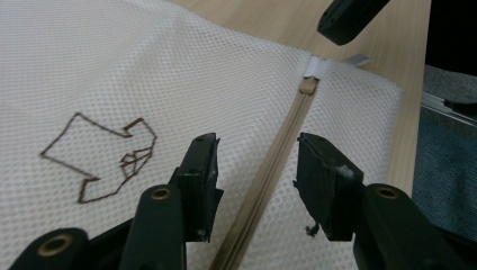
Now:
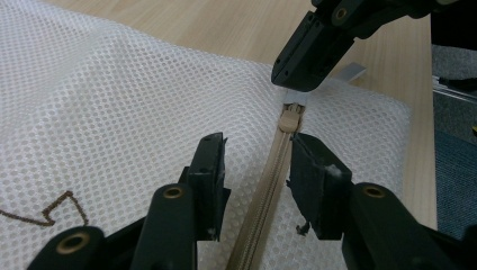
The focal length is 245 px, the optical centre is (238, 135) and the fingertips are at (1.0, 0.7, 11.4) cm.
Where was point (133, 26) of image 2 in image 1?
[189, 8]
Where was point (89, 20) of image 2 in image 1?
[155, 1]
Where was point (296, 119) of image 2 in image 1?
[312, 85]
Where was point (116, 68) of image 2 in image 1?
[175, 38]
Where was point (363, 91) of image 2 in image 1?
[366, 72]
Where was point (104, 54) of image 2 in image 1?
[167, 26]
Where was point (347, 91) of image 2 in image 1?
[353, 71]
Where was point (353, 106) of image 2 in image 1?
[357, 82]
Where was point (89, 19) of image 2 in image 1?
[155, 1]
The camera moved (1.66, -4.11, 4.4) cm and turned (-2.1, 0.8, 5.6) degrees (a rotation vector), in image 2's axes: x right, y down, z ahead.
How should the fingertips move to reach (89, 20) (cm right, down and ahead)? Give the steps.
Match in image 1: (155, 1)
Lens distortion: small
Without the rotation = (155, 1) rotated by (2.1, -0.8, -5.6) degrees = (136, -2)
Disparity in x = 136 − 89 = 47 px
Pixels from centre = 136 − 238 = -102 px
Depth = (focal length × move right − pixels from centre × move ahead) ÷ disparity = (245 × 1.66 − (-102) × 4.4) ÷ 47 = (406.7 − (-448.8)) ÷ 47 = 855.5 ÷ 47 = 18.2 cm
Right of the camera = (x − centre x) × depth ÷ focal length = (89 − 238) × 18.2 ÷ 245 = -11.1 cm
Down from the camera = (y − centre y) × depth ÷ focal length = (20 − 135) × 18.2 ÷ 245 = -8.5 cm
Offset = (right, down, depth) − fingertips = (-11.1, -8.5, 18.2) − (1.0, 0.7, 11.4) = (-12.1, -9.2, 6.8) cm
If I closed now, would that point be between the fingertips? no
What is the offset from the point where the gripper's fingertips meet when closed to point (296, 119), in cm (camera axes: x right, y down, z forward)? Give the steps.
Match in image 1: (312, 85)
Lens distortion: small
Without the rotation = (312, 85) rotated by (2.1, -0.8, -5.6) degrees = (303, 69)
Disparity in y = 69 − 119 = -50 px
Pixels from centre = 69 − 135 = -66 px
Depth = (focal length × move down − pixels from centre × move ahead) ÷ disparity = (245 × (-4.11) − (-66) × 4.4) ÷ (-50) = (-1006.95 − (-290.4)) ÷ (-50) = -716.55 ÷ (-50) = 14.3 cm
Right of the camera = (x − centre x) × depth ÷ focal length = (296 − 238) × 14.3 ÷ 245 = 3.4 cm
Down from the camera = (y − centre y) × depth ÷ focal length = (119 − 135) × 14.3 ÷ 245 = -0.9 cm
Offset = (right, down, depth) − fingertips = (3.4, -0.9, 14.3) − (1.0, 0.7, 11.4) = (2.4, -1.6, 2.9) cm
If I closed now, would that point be between the fingertips? no
